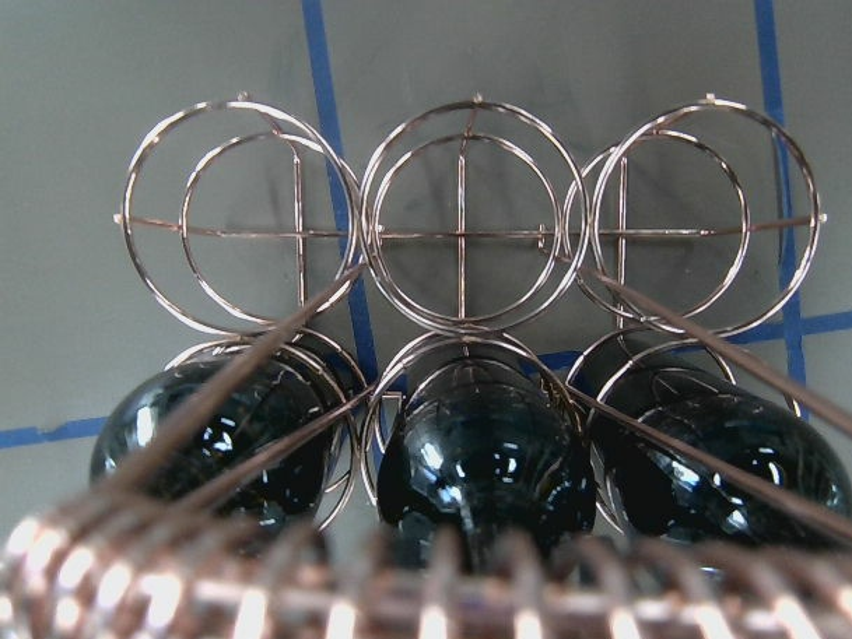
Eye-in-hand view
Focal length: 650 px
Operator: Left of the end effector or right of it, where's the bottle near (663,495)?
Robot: right
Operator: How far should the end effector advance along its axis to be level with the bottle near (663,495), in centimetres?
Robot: about 4.4 cm
